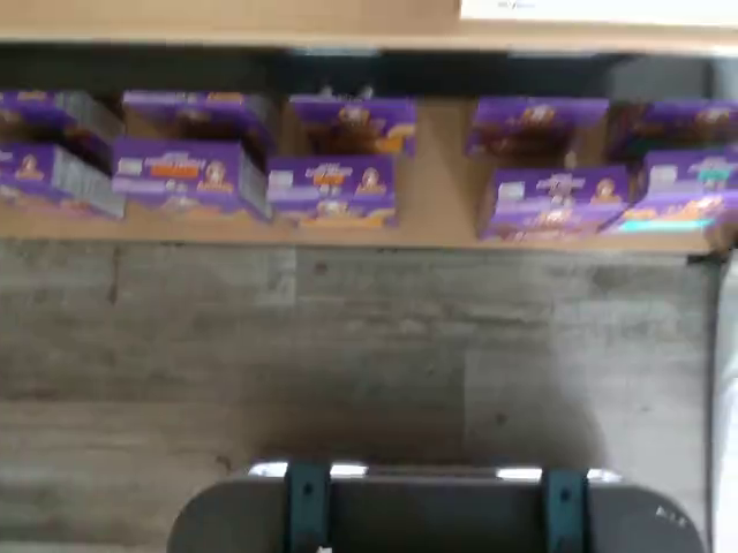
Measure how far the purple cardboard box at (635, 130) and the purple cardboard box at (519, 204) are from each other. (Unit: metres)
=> 0.177 m
